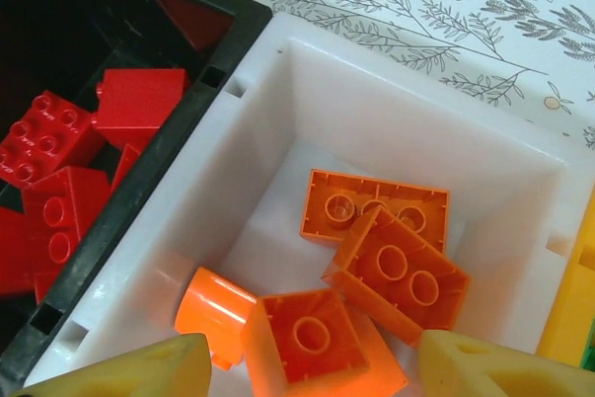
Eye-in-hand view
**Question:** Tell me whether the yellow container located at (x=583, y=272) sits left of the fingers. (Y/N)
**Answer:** N

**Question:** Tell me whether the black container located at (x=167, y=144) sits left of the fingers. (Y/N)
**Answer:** Y

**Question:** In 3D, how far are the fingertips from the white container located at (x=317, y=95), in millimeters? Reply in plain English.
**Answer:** The Euclidean distance from the gripper fingertips to the white container located at (x=317, y=95) is 99 millimeters.

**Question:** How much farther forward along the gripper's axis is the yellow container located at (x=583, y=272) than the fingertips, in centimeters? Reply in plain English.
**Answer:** The along-axis distance from the fingertips to the yellow container located at (x=583, y=272) works out to 2.2 centimeters.

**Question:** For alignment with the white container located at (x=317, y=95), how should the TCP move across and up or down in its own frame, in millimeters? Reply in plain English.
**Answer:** To line the gripper up with the white container located at (x=317, y=95) in its own frame, it should move 2 millimeters right and 46 millimeters up.

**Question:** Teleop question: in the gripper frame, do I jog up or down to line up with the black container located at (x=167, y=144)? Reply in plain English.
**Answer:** To aim directly at the black container located at (x=167, y=144), the end effector must shift, in its own frame, up.

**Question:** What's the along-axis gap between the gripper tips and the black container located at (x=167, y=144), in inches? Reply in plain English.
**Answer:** Depth-wise, along the approach, the black container located at (x=167, y=144) lies in front of the fingers by 2.0 inches.

